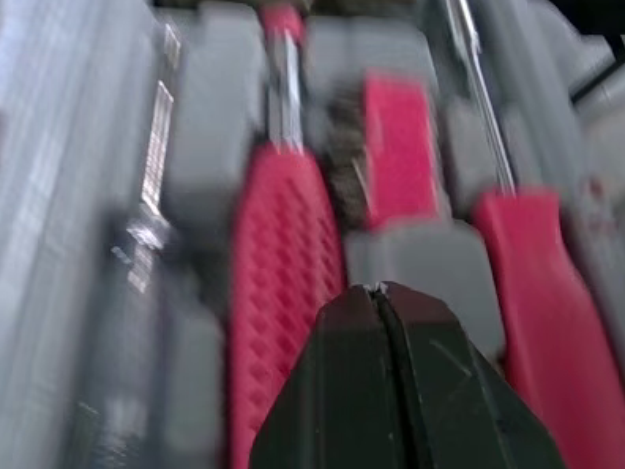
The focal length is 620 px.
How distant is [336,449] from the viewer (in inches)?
2.31

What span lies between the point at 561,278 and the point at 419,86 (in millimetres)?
60

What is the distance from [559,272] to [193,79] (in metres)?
0.092

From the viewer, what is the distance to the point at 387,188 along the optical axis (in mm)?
135

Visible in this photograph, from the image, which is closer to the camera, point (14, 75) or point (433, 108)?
point (14, 75)

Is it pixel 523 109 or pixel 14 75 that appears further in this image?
pixel 523 109

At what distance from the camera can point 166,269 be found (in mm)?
120

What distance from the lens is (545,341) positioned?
118 millimetres

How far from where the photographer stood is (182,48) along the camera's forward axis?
6.02 inches

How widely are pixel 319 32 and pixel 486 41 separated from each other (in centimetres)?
5.2

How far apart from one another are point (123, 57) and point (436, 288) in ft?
0.288

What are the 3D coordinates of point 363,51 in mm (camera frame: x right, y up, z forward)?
(13, 47, 161)

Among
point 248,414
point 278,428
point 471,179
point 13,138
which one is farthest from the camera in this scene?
point 471,179

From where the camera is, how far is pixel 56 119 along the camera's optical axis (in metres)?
0.128

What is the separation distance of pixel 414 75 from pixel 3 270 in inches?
4.20

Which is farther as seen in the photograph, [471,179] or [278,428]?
[471,179]

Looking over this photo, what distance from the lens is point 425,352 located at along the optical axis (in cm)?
6.9

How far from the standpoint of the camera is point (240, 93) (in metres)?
0.145

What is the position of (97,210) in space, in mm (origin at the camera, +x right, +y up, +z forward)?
(-41, 4, 119)

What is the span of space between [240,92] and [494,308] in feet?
0.245

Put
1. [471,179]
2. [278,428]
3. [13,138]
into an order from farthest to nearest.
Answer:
[471,179] > [13,138] > [278,428]

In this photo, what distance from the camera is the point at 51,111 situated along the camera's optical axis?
5.07 inches

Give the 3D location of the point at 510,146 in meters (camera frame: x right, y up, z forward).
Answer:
(0.050, 0.022, 0.156)
